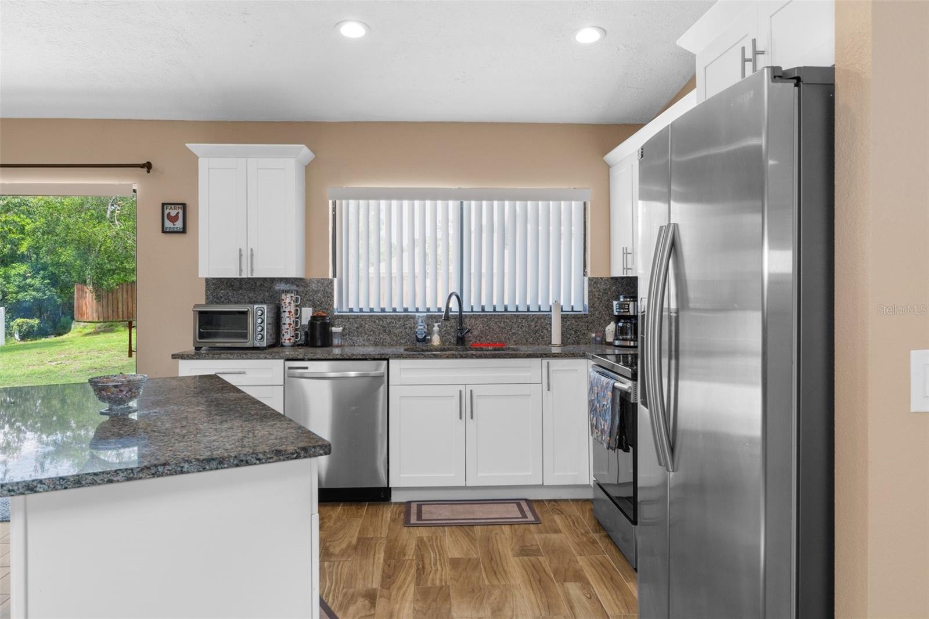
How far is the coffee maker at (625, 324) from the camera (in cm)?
397.7
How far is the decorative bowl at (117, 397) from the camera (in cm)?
171.0
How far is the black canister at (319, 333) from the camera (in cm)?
401.2
